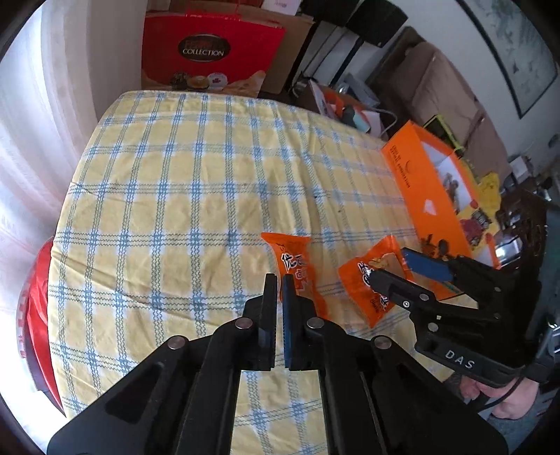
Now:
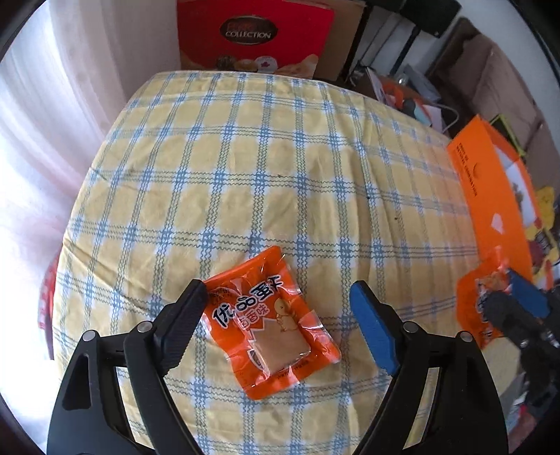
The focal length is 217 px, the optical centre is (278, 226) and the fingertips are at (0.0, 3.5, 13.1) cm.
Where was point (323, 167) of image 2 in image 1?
[278, 175]
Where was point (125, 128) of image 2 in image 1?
[103, 145]
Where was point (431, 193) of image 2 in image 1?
[368, 189]
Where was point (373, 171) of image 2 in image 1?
[318, 175]
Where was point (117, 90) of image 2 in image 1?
[90, 107]
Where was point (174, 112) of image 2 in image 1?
[148, 131]
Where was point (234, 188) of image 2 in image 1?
[210, 196]
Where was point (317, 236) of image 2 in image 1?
[279, 229]
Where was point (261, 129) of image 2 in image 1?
[226, 146]
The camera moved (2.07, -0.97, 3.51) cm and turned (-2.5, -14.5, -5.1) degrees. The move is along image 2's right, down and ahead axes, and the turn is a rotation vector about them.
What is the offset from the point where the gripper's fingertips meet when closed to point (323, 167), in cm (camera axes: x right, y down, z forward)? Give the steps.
In image 1: (278, 175)
Lens distortion: too large to triangulate
Depth by eye ≈ 15.8 cm
Right of the camera ≈ 3.5 cm
Down from the camera ≈ -4.4 cm
From the fingertips = (right, down, depth) − fingertips = (3.5, -4.4, 15.8) − (0.0, 3.5, 13.1) = (3.5, -7.9, 2.7) cm
Between the fingers? no
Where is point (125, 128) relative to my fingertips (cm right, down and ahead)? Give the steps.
In image 1: (103, 145)
Lens distortion: too large to triangulate
Depth by eye ≈ 15.2 cm
Right of the camera ≈ -14.4 cm
Down from the camera ≈ -9.2 cm
From the fingertips = (right, down, depth) − fingertips = (-14.4, -9.2, 15.2) − (0.0, 3.5, 13.1) = (-14.4, -12.7, 2.1) cm
Between the fingers? no
